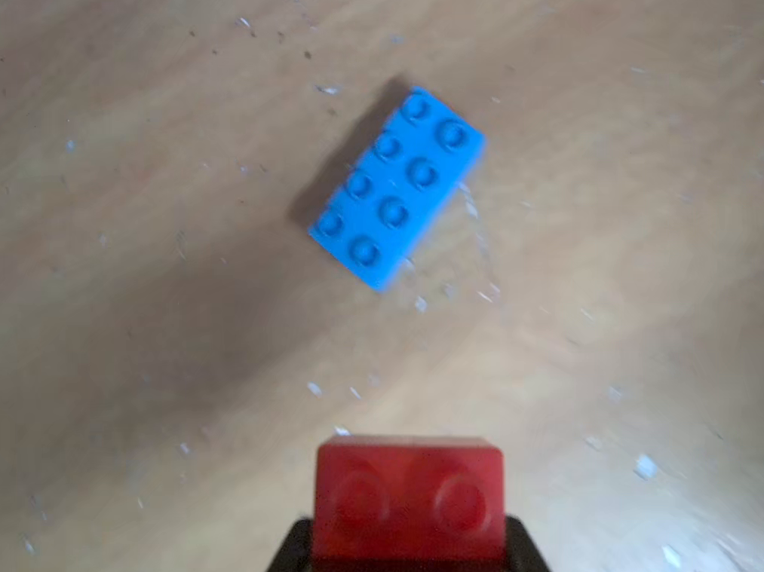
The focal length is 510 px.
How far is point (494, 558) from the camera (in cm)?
8.2
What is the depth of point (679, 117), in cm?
18.9
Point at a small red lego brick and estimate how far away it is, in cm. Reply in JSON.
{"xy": [406, 495], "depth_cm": 8.4}
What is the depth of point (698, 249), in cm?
18.4
